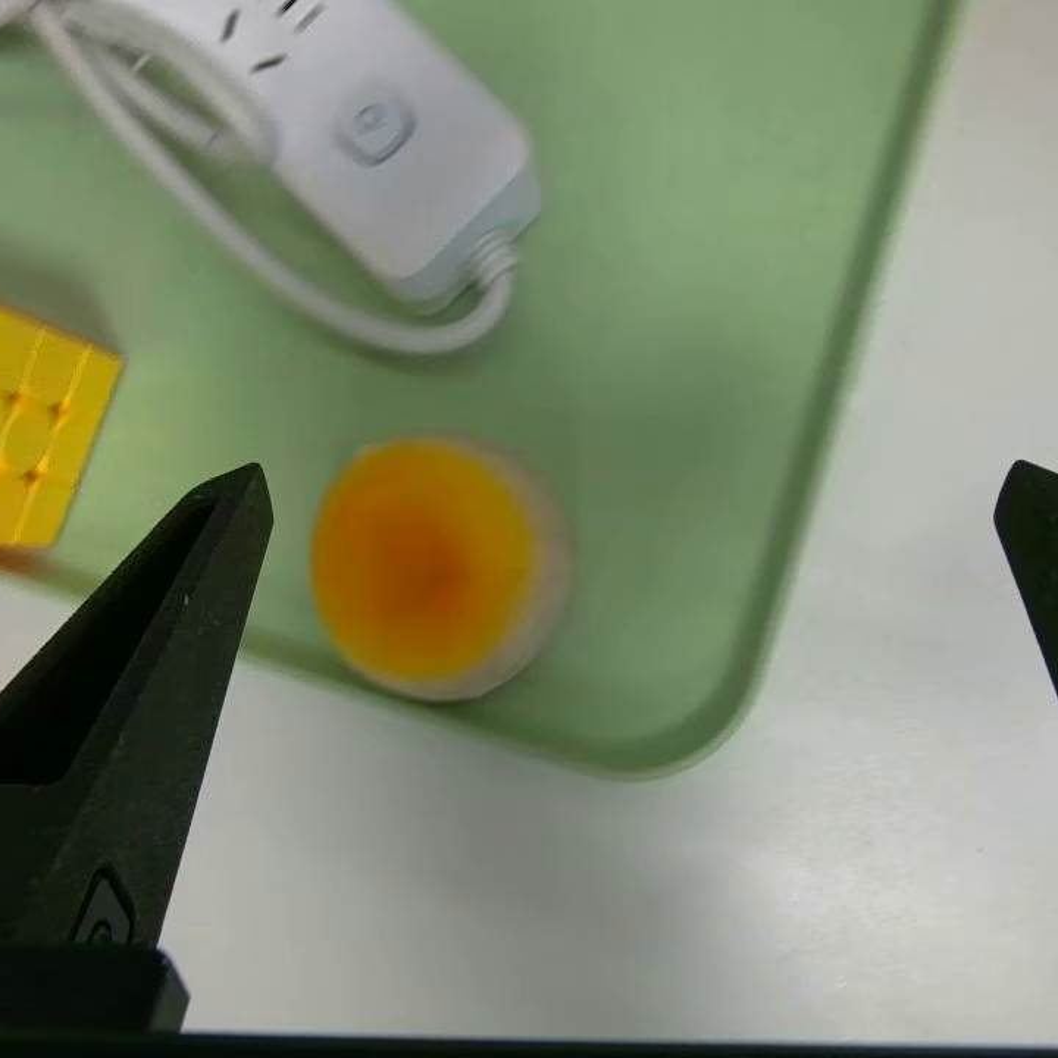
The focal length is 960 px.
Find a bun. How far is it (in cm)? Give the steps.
Position in the image: (429, 565)
Edges: (442, 438), (442, 701)
Span in the image = 701 − 438 = 263 px
Real span ≈ 6.2 cm
Distance from the camera = focal length × real span / span in the image = 960 × 6.2 / 263 = 22.6 cm
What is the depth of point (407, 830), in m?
0.251
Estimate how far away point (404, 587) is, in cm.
21.9
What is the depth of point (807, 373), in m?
0.246
